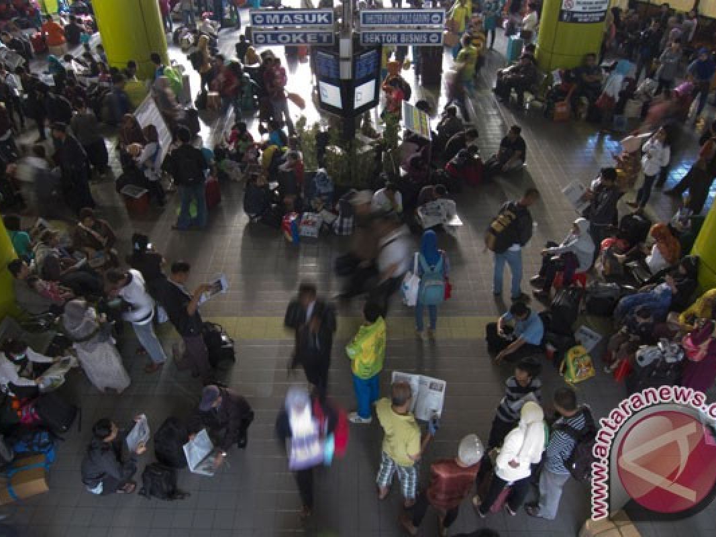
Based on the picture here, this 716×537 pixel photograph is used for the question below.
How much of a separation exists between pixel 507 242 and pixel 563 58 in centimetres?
902

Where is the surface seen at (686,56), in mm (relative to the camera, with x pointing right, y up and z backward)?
(8619, 5583, -15130)

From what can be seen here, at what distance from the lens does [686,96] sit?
11.3 metres

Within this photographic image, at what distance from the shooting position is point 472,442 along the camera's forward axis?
167 inches

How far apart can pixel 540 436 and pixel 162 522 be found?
3.50 metres

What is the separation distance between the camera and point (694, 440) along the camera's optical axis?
3849 millimetres

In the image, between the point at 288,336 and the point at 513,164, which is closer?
the point at 288,336

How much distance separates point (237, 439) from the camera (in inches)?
223

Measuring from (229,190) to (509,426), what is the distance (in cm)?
701

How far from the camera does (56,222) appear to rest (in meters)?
8.83

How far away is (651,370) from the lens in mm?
6026

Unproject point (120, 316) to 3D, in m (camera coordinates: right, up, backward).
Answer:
(-2.75, -0.56, -6.51)

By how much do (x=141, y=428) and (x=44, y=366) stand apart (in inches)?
61.0

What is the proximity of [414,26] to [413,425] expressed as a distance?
20.2 feet

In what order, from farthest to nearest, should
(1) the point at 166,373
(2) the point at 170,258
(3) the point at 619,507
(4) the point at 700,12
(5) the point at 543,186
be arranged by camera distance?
(4) the point at 700,12, (5) the point at 543,186, (2) the point at 170,258, (1) the point at 166,373, (3) the point at 619,507

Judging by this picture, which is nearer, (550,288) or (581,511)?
(581,511)

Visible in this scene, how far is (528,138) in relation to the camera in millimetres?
12060

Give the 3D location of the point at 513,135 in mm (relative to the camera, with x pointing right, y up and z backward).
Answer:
(2758, 2374, -10180)

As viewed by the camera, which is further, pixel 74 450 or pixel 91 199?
pixel 91 199

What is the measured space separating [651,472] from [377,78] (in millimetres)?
7694

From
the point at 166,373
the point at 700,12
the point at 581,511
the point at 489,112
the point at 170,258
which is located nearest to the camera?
the point at 581,511

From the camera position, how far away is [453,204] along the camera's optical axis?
8.86 meters

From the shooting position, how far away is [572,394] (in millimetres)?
4429
